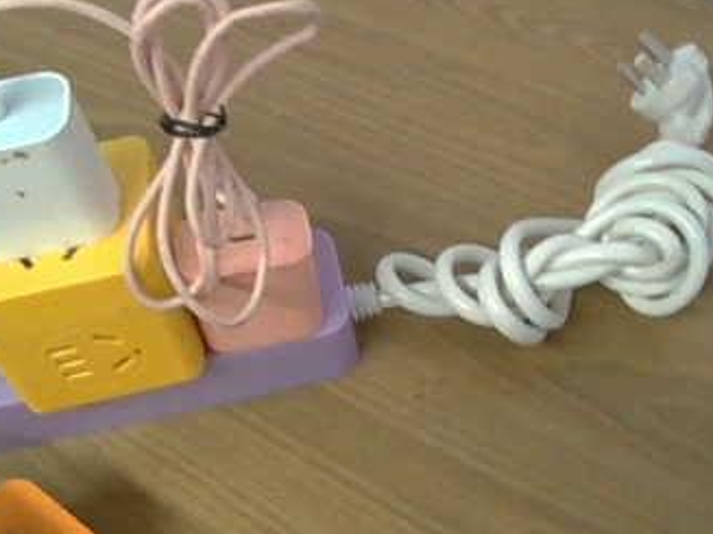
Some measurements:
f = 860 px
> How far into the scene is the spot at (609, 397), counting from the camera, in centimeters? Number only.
30
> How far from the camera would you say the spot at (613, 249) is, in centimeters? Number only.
29
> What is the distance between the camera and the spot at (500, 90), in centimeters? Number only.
40
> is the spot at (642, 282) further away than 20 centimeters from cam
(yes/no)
yes
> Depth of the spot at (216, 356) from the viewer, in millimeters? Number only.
293
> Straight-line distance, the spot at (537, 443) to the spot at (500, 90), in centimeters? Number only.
18
